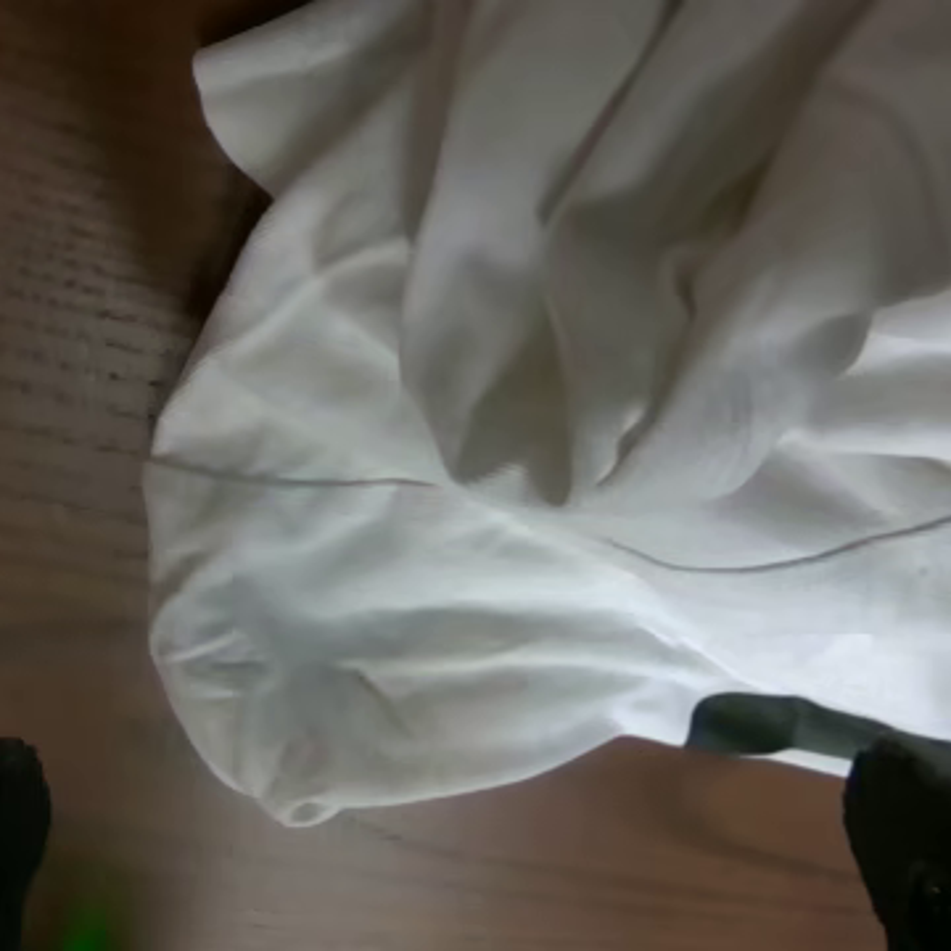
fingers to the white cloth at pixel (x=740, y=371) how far Approx. 5.4 centimetres
